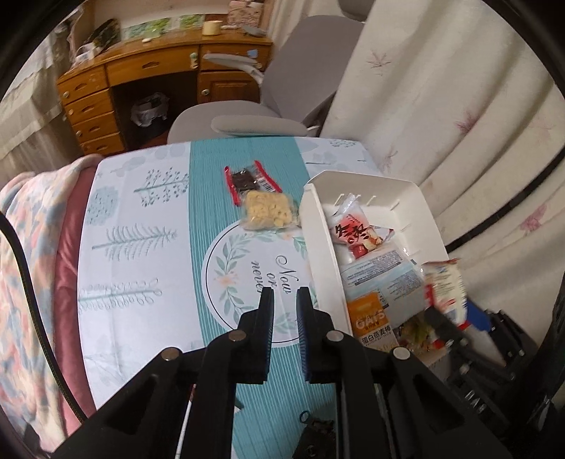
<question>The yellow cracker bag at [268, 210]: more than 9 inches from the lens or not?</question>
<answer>Yep.</answer>
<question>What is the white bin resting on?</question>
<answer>The bed with patterned bedding</answer>
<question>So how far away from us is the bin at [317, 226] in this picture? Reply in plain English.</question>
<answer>It's about 11.3 inches away.</answer>
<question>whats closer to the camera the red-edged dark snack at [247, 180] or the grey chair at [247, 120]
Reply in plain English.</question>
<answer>It looks like the red-edged dark snack is nearer.</answer>
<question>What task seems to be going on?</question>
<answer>Sorting packets into a bin</answer>
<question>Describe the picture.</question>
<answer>A black gripper reaches over a bed with leaf-patterned bedding, where snack-like packets lie beside a white bin holding more packets, with a grey chair and wooden desk behind.</answer>
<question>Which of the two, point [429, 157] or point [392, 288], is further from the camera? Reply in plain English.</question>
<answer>I think point [429, 157].</answer>
